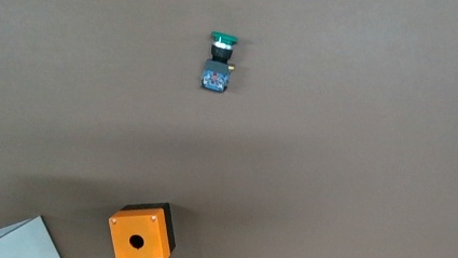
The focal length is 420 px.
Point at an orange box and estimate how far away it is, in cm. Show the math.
Location: (143, 227)
Opposite edges: (112, 238), (172, 233)
Span in the image = sqrt((172 - 112)^2 + (238 - 233)^2) = 60 px
Actual span ≈ 8.7 cm
Distance = focal length * actual span / span in the image = 420 * 8.7 / 60 = 60.9 cm
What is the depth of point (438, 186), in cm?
64.2
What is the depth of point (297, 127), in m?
0.625
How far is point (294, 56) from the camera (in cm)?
60.0
